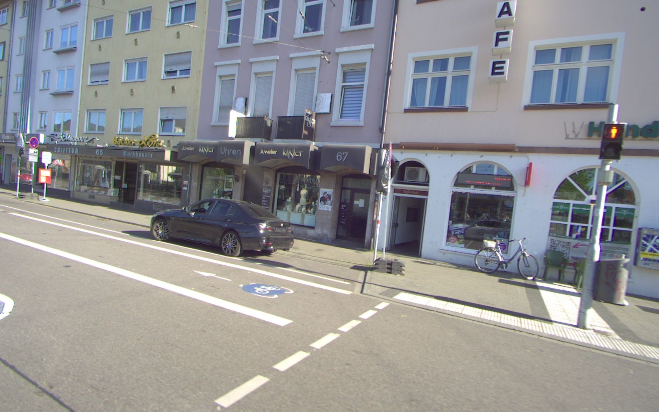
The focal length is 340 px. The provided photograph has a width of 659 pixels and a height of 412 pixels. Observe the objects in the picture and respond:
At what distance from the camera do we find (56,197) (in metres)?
22.3

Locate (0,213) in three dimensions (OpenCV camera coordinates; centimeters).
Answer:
(-1239, -6, 1271)

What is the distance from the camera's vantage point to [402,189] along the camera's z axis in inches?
506

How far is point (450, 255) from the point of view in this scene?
1163 cm

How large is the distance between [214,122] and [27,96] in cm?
1854

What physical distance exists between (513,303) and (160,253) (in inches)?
317

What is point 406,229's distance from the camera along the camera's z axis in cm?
1555

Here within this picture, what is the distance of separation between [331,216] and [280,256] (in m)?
4.00

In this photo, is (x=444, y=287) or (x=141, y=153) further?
(x=141, y=153)

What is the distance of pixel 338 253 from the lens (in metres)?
11.6

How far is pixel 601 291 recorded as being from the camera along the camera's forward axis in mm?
5433

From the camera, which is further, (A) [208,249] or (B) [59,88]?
(B) [59,88]

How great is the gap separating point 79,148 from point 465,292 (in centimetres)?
2144

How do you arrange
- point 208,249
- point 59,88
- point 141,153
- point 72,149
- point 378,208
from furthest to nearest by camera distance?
point 59,88
point 72,149
point 141,153
point 378,208
point 208,249

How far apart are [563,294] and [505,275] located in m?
1.98

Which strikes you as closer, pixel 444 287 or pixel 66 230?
pixel 444 287

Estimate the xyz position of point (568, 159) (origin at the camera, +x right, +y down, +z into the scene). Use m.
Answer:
(7.10, -1.60, 10.12)

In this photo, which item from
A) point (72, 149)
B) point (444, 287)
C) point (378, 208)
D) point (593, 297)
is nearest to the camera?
point (593, 297)

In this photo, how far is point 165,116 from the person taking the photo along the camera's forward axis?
18.4 metres

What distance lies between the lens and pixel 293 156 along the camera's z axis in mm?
13060

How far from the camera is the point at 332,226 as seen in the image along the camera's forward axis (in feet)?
45.0

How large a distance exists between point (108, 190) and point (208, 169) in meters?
8.79

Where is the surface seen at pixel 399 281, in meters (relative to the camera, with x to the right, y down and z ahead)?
(1.61, 1.50, 7.95)
